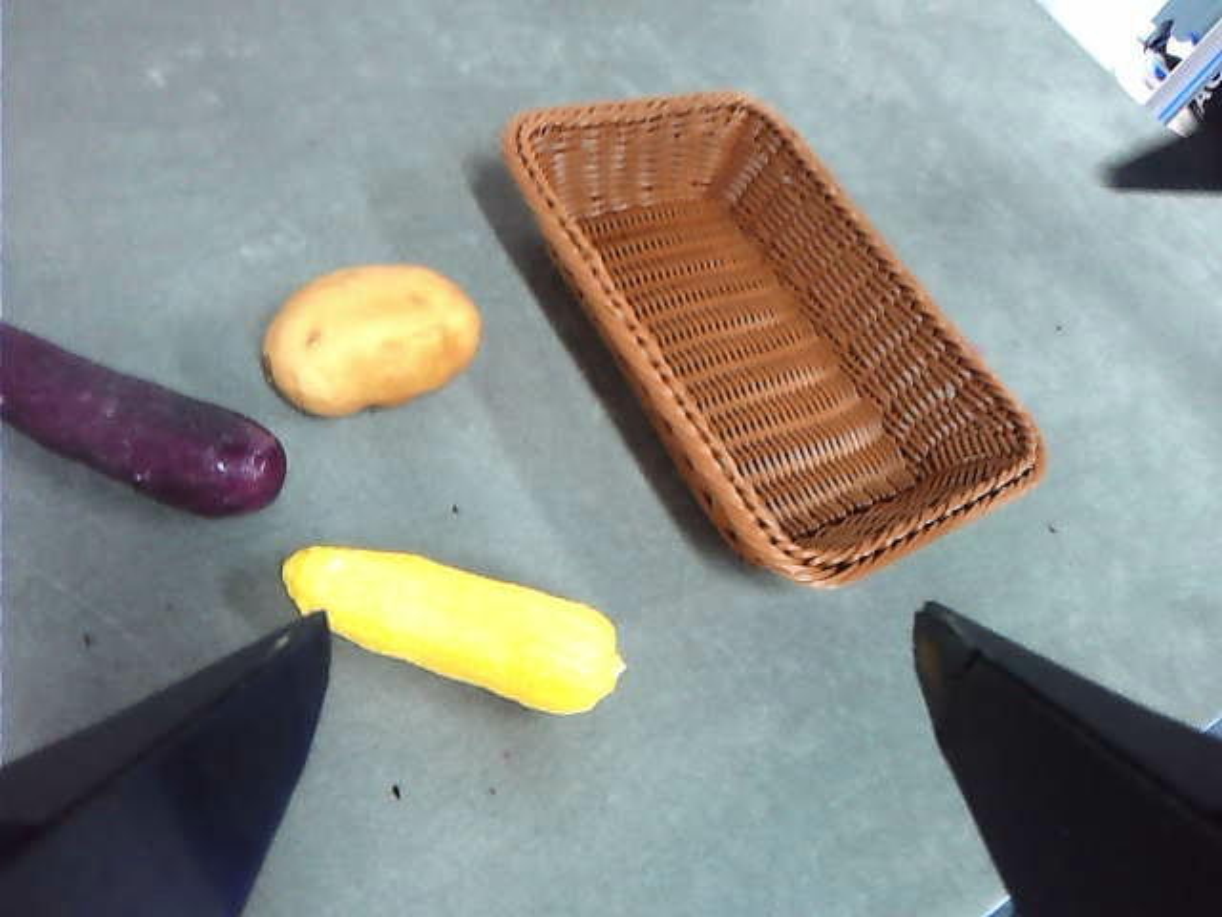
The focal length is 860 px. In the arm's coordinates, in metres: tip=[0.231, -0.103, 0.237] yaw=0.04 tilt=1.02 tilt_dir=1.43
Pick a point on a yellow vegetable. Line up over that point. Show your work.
Yellow vegetable: pixel (461, 627)
Going straight down, the gripper lands at: (440, 901)
Error right in the picture ≈ -0.008 m (measured parallel to the ground, though from here the point appears right of the landing spot)
Error up in the picture ≈ 0.083 m
Picture right, in the arm's axes = (cos(yaw), sin(yaw)) = (cos(0.04), sin(0.04)) = (0.999, 0.040)
Picture up, in the arm's axes = (-sin(yaw), cos(yaw)) = (-0.040, 0.999)
Move = error right × picture right + error up × picture up = -0.008 × (0.999, 0.040) + 0.083 × (-0.040, 0.999) = (-0.011, 0.083) m
Target = tip + move = (0.231, -0.103) + (-0.011, 0.083) = (0.220, -0.020) m
Length of the move = √((-0.011)² + 0.083²) = 0.084 m
Lined up already (within 0.02 m)? 0.084 ≥ 0.02, so no
